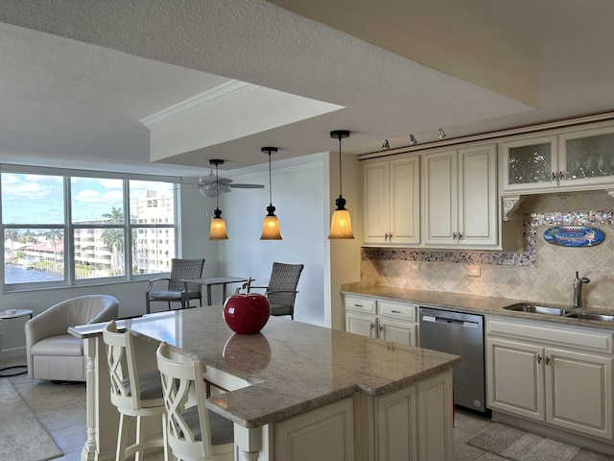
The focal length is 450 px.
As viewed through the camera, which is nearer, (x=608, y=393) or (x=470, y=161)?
(x=608, y=393)

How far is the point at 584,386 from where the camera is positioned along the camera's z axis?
3102 mm

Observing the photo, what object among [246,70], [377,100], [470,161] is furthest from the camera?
[470,161]

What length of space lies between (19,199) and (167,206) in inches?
85.8

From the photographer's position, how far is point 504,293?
4004 millimetres

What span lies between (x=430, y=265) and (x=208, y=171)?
417 cm

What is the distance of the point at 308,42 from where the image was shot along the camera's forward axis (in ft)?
4.83

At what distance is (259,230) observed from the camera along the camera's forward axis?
24.3ft

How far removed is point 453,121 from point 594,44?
0.73 m

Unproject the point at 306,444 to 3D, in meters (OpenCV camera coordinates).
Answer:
(0.00, 0.79, 1.69)

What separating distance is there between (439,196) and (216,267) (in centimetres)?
514

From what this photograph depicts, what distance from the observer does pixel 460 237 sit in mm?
3998

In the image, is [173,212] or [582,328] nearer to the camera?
[582,328]

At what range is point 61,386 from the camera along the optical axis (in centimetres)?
465

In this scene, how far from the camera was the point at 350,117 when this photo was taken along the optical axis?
2.45 m

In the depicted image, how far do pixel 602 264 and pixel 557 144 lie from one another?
3.23ft

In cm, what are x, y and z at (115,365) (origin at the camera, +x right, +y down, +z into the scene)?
(-106, 75, 251)

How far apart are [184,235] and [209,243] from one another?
517mm

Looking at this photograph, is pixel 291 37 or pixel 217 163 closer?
pixel 291 37

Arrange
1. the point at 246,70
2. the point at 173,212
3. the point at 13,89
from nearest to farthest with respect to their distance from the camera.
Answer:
the point at 246,70 → the point at 13,89 → the point at 173,212

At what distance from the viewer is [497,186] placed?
3.75 metres

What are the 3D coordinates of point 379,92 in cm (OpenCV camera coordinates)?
(32, -61, 201)

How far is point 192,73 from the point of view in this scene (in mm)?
2662
